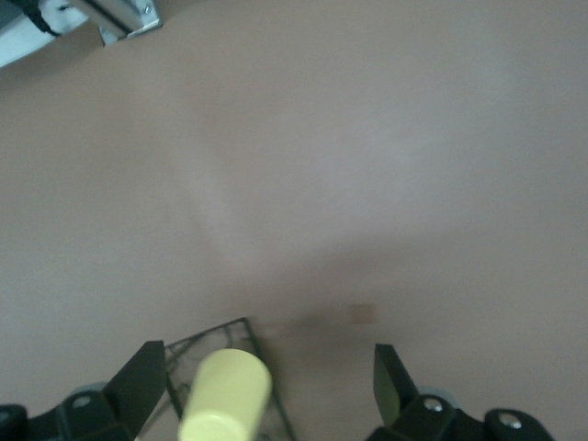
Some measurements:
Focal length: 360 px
**Question:** Measure the sideways offset of the yellow cup from the jaws.
(a) 1.5 inches to the right
(b) 1.5 inches to the left
**Answer:** b

**Question:** Along the gripper frame's vertical axis, how far is the yellow cup from where the gripper points?
(a) 3.1 inches up
(b) 3.1 inches down
**Answer:** b

**Question:** The yellow cup: still ahead of the fingertips after they advance 9 inches in the direction they face?
(a) No
(b) Yes
**Answer:** a

